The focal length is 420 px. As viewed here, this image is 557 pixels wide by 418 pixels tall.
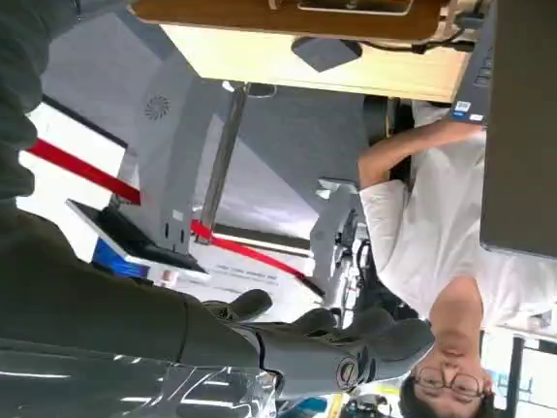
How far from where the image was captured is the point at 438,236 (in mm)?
979

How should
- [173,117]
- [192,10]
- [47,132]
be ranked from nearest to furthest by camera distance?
1. [192,10]
2. [173,117]
3. [47,132]

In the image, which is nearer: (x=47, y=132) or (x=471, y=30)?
(x=471, y=30)

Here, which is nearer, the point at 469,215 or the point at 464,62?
the point at 464,62

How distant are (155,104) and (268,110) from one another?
118.5cm

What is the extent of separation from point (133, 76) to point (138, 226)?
154.6cm

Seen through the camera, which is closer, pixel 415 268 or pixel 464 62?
pixel 464 62

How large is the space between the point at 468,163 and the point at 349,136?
183.6 centimetres

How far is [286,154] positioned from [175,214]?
6.527ft

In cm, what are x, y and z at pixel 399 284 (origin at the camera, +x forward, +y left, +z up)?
(101.7, -30.2, -18.8)

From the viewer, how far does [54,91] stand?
10.505 ft

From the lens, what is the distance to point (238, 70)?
0.60 metres

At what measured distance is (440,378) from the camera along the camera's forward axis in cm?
84.8

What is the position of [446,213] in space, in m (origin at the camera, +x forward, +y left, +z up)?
(0.974, -0.403, -0.012)

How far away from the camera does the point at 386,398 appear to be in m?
1.88

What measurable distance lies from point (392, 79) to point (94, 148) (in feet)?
12.43

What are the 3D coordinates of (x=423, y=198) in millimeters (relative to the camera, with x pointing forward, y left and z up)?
(1007, -360, 26)

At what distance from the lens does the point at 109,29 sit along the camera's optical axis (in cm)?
214.8

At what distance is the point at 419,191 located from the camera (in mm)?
1018

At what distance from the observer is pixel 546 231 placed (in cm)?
21.4

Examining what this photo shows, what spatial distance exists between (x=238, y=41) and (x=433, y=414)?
78.7 cm

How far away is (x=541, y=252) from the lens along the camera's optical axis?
0.680 feet

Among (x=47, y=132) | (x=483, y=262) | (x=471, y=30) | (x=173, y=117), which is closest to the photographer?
(x=471, y=30)
